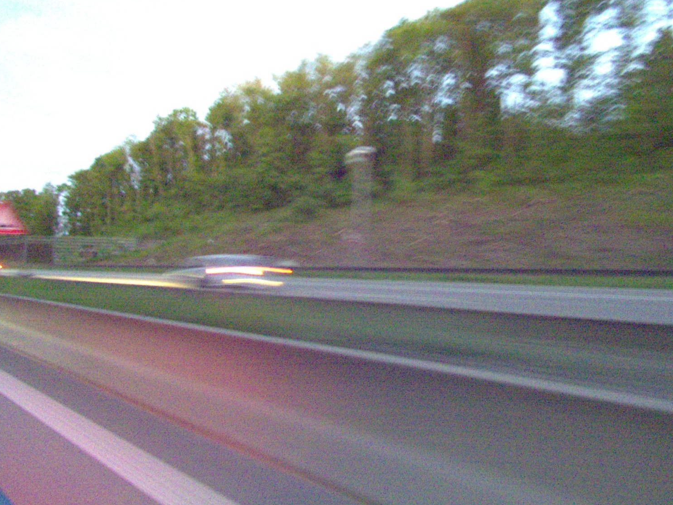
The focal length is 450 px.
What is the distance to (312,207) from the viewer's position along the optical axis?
191 feet

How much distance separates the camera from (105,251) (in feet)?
228

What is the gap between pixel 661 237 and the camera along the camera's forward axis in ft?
95.5

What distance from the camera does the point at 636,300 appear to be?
42.6ft

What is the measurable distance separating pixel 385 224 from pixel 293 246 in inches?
420

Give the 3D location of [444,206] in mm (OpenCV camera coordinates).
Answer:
(11381, -4715, 47427)

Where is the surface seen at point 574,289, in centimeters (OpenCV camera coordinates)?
(898, 137, 1708)

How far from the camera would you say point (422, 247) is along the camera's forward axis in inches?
1521

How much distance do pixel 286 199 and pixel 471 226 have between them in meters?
31.3

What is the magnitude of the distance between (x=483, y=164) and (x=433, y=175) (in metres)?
5.98

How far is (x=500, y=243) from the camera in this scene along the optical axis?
115ft

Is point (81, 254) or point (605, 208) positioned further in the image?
point (81, 254)

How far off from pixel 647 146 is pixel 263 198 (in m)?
48.0

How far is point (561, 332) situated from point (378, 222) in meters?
45.9

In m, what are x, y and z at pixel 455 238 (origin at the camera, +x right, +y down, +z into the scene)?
(10.20, -1.17, 38.73)

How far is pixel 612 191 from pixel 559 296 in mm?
29920

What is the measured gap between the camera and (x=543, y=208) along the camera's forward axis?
39.6 metres

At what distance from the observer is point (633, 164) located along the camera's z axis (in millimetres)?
43376

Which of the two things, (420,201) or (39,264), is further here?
(39,264)

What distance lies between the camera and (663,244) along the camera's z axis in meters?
28.2

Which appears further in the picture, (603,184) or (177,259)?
(177,259)

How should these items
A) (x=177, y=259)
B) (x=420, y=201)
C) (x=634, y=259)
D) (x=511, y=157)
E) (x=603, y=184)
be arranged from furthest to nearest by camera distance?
(x=177, y=259) → (x=420, y=201) → (x=511, y=157) → (x=603, y=184) → (x=634, y=259)

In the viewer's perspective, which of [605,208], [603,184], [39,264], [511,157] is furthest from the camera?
[39,264]
